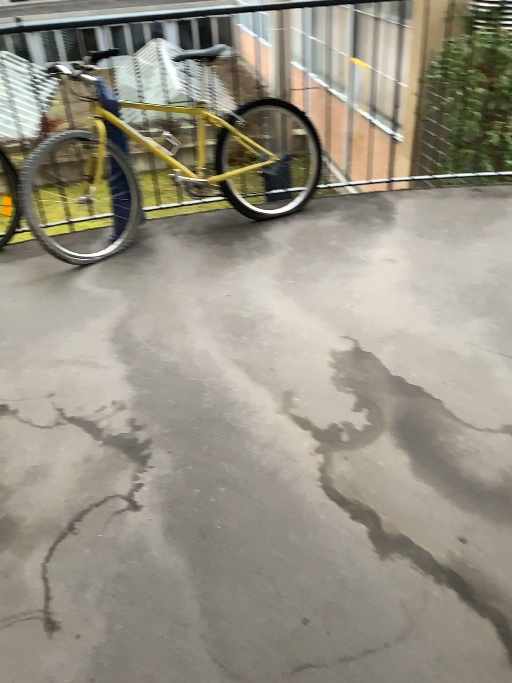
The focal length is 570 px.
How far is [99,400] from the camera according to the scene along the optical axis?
203cm

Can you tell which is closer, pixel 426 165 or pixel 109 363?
pixel 109 363

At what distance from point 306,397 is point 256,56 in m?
1.97

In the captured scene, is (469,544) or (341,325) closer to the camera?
(469,544)

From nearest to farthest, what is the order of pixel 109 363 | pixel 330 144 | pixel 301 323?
pixel 109 363 → pixel 301 323 → pixel 330 144

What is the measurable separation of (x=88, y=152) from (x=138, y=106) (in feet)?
1.21

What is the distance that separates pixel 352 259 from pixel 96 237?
130cm

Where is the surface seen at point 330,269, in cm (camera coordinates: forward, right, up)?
(271, 36, 31)

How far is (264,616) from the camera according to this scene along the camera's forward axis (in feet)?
4.47

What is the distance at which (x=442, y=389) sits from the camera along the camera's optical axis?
77.9 inches

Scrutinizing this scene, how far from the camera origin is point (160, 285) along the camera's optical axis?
106 inches

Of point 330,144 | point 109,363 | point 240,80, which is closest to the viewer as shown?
point 109,363

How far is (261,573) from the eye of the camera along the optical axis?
4.76 feet

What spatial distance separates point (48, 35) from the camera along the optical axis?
2697mm

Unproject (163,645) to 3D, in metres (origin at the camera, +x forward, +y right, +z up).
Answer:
(1.32, -0.21, -0.72)

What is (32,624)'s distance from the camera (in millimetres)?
1372

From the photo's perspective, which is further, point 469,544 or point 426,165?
point 426,165

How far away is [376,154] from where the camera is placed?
328 cm

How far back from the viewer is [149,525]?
1.59m

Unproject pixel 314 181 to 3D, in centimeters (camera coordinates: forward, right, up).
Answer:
(329, 35, 89)

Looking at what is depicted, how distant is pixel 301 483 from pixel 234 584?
37 centimetres

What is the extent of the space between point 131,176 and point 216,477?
1843mm

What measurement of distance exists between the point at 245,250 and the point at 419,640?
2020 millimetres
